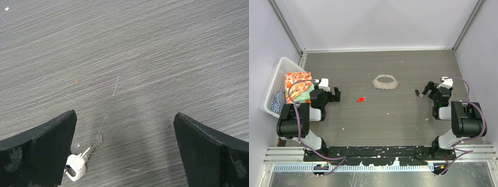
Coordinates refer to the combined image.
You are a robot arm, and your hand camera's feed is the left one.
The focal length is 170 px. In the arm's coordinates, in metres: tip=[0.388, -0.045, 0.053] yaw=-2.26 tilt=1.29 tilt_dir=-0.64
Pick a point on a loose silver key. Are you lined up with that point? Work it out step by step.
Loose silver key: at (80, 160)
Spot straight below the gripper: (131, 126)
Error right in the image ≈ -0.055 m
Error up in the image ≈ -0.034 m
Image right, in the arm's axes = (cos(yaw), sin(yaw)) = (cos(-2.26), sin(-2.26)) = (-0.636, -0.772)
Image up, in the arm's axes = (-sin(yaw), cos(yaw)) = (0.772, -0.636)
Move = error right × image right + error up × image up = -0.055 × (-0.636, -0.772) + (-0.034) × (0.772, -0.636) = (0.009, 0.064) m
Goal = tip + move = (0.388, -0.045) + (0.009, 0.064) = (0.397, 0.019) m
Distance to move = √(0.009² + 0.064²) = 0.065 m
Lined up (within 0.02 m)? 0.065 ≥ 0.02, so no
